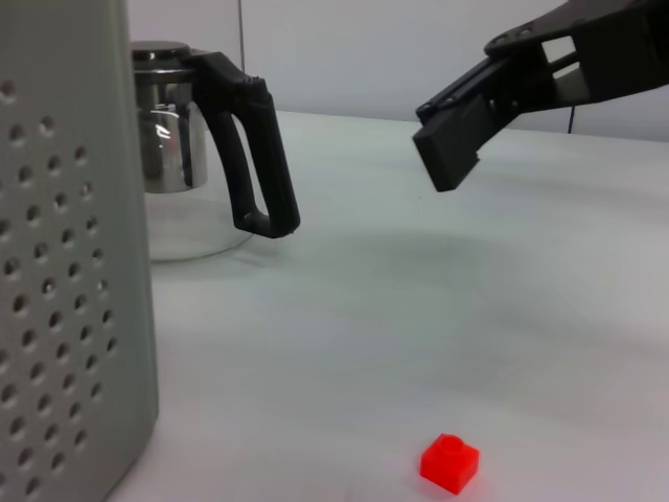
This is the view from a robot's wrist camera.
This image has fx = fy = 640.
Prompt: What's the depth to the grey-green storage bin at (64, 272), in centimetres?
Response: 17

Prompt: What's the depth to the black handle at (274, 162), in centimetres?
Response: 36

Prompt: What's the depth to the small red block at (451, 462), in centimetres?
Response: 23

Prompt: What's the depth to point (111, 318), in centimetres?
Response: 20

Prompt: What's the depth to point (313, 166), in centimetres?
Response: 58

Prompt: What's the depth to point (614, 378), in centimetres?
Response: 29

